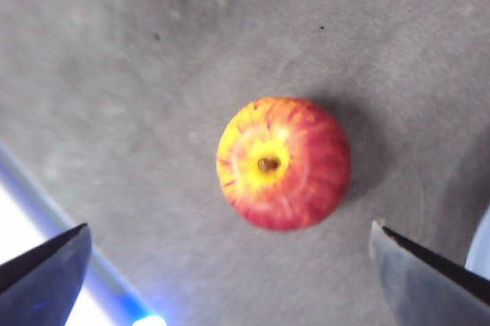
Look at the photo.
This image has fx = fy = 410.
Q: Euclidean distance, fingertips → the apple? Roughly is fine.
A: 74 millimeters.
